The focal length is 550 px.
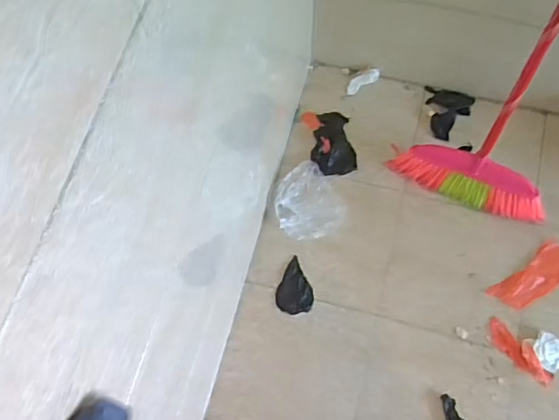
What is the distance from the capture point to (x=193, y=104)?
58.8 cm

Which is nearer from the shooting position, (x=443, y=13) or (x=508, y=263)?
(x=508, y=263)

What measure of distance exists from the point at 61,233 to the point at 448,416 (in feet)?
3.216

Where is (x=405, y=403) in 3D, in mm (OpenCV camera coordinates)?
(259, 397, 1127)

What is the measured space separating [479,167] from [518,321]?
0.363 meters

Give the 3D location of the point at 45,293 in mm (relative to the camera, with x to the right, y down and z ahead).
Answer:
(-160, 57, 374)

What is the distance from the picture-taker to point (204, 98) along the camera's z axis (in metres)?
0.620

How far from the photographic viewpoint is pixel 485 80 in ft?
4.928

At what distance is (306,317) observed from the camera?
3.921 ft

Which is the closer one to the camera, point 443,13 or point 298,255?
point 298,255

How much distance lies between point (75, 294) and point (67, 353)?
4.9cm

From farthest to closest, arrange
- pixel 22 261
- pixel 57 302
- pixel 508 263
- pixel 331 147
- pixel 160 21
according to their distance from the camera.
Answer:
1. pixel 331 147
2. pixel 508 263
3. pixel 160 21
4. pixel 57 302
5. pixel 22 261

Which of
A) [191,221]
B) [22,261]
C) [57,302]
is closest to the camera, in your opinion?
[22,261]

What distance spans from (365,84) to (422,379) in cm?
81.5

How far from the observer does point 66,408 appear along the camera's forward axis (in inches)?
17.49

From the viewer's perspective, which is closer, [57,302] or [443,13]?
[57,302]

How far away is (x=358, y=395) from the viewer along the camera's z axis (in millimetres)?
1140

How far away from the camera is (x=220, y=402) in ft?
3.679

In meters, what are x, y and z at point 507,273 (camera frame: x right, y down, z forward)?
(0.522, 0.145, 1.254)

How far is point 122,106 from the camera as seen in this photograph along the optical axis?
1.399ft

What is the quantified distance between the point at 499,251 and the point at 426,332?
0.275 m

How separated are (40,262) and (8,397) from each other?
9.0 centimetres

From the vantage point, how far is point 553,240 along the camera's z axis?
52.60 inches
